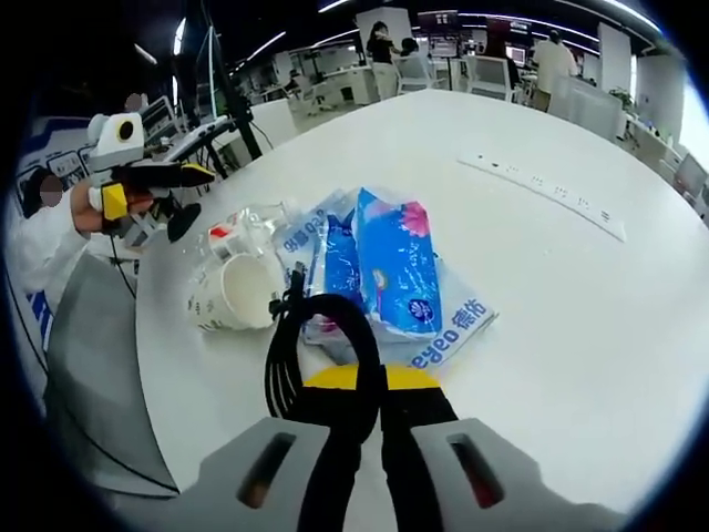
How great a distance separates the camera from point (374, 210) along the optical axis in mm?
214

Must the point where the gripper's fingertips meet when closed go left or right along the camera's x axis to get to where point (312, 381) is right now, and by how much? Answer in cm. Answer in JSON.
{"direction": "left", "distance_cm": 3.3}

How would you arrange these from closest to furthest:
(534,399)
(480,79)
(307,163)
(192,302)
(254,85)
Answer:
1. (534,399)
2. (192,302)
3. (307,163)
4. (480,79)
5. (254,85)

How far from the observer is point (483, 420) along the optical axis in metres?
0.12

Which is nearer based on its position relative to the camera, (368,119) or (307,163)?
(307,163)

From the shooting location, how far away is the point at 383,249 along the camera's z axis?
0.629 feet

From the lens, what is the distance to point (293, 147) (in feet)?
1.68

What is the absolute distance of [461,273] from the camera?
0.20 metres

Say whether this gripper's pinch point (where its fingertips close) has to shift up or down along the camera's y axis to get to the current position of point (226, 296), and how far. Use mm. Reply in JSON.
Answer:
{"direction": "up", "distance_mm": 28}

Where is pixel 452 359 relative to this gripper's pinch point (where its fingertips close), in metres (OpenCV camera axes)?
(0.053, 0.018, 0.026)

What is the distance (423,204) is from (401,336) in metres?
0.17

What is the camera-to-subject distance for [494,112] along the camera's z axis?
0.50 m

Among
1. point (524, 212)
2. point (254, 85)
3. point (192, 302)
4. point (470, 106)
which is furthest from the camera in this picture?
point (254, 85)

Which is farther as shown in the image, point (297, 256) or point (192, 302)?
point (297, 256)

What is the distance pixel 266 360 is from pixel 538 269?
0.858ft

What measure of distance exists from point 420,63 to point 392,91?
0.82 meters

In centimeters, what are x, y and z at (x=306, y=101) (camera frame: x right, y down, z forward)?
(-119.0, -316.6, 379.6)

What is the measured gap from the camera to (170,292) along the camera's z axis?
0.26 meters

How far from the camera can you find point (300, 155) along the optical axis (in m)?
0.46

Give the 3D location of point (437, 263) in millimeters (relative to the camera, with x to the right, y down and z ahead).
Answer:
(62, 3, 197)

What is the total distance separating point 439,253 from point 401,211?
55mm

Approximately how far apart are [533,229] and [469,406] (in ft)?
0.65

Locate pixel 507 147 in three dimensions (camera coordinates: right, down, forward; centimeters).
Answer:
(26.7, -21.1, 34.5)

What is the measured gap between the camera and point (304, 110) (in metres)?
3.89

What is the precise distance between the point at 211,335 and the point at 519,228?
0.36 meters

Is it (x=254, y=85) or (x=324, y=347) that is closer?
(x=324, y=347)

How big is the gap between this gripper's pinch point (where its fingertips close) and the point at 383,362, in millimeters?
26
